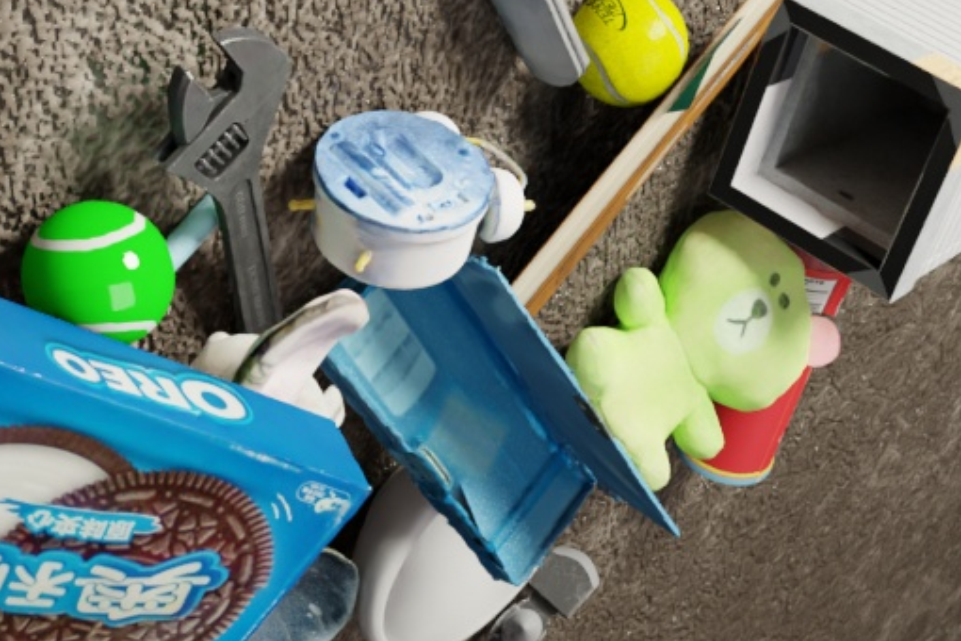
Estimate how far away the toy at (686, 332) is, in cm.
117.5
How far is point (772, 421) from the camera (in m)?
1.24
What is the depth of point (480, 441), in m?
0.91
